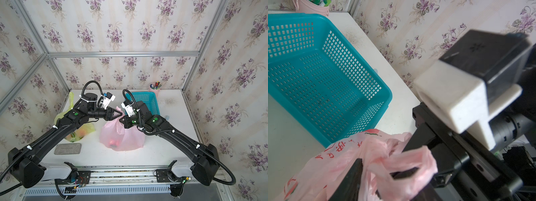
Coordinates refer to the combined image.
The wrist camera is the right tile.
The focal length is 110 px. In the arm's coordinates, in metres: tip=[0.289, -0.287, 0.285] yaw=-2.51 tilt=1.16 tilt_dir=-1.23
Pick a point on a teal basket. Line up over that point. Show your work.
Teal basket: at (279, 39)
Spot straight below the gripper: (324, 176)
Error right in the picture ≈ -0.204 m
Error up in the picture ≈ 0.280 m
Picture right, in the arm's axes = (cos(yaw), sin(yaw)) = (cos(-2.51), sin(-2.51)) = (-0.807, -0.590)
Picture up, in the arm's axes = (-sin(yaw), cos(yaw)) = (0.590, -0.807)
Move = error right × picture right + error up × picture up = -0.204 × (-0.807, -0.590) + 0.280 × (0.590, -0.807) = (0.330, -0.106) m
Goal = tip + move = (0.289, -0.287) + (0.330, -0.106) = (0.619, -0.393) m
Length of the move = √(0.330² + (-0.106)²) = 0.347 m
Lined up already (within 0.02 m)? 0.347 ≥ 0.02, so no
